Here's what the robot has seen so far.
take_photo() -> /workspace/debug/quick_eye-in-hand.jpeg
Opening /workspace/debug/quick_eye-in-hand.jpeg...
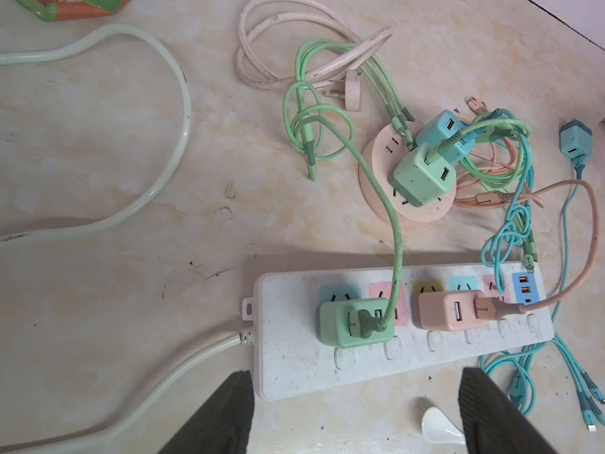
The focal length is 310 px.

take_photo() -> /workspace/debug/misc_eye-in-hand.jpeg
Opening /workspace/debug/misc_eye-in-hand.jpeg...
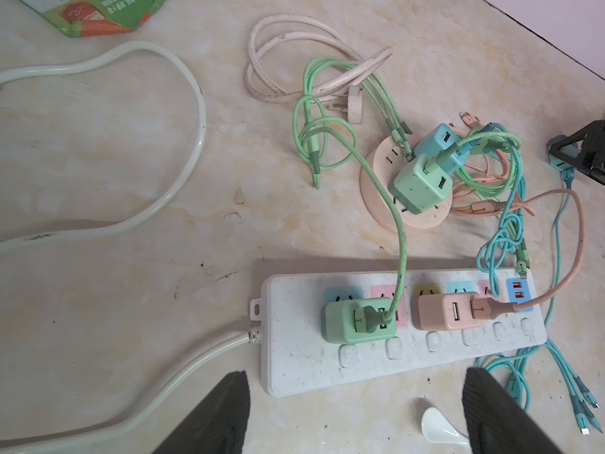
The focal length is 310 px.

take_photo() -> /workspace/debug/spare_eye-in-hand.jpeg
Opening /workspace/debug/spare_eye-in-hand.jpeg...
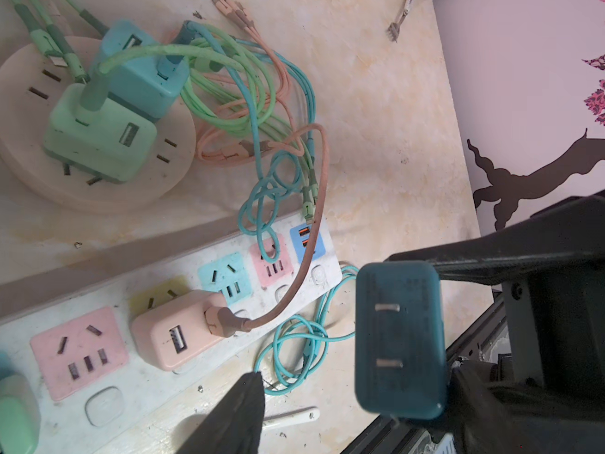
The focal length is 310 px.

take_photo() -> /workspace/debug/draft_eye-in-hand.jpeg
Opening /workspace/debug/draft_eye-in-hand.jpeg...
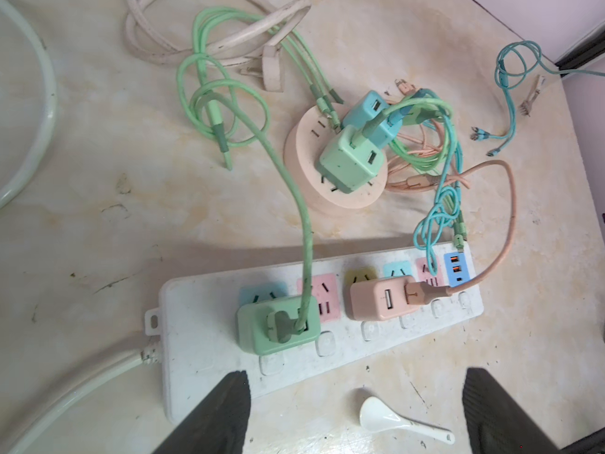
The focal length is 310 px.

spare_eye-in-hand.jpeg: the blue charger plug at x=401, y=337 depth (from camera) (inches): 3
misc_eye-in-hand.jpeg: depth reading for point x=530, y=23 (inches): 22
